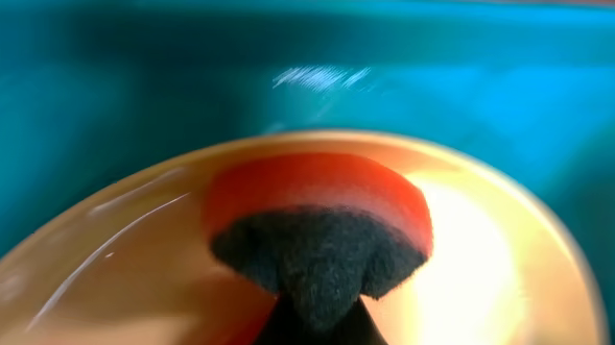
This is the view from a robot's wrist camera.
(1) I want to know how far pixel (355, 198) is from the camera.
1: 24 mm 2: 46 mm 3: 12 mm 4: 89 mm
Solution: 4
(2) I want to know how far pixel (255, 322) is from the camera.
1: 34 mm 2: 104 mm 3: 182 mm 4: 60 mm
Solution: 2
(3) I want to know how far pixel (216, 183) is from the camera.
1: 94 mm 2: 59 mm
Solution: 1
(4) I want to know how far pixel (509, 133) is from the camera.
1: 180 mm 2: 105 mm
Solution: 2
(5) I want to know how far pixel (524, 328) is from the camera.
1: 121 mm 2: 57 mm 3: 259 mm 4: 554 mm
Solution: 1
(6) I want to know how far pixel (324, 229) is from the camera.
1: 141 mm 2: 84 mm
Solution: 2
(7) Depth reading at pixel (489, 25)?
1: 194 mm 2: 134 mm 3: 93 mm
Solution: 3
